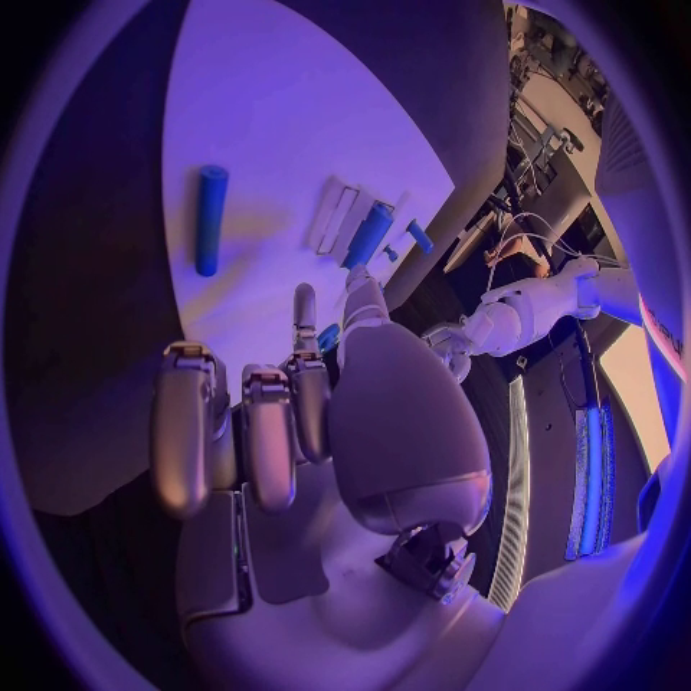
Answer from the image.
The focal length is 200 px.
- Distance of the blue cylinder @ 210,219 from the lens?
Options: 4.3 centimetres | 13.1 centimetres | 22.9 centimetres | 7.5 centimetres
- 7.5 centimetres
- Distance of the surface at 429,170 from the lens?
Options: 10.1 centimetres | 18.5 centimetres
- 18.5 centimetres
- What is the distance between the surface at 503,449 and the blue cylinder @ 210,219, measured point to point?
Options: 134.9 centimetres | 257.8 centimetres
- 257.8 centimetres
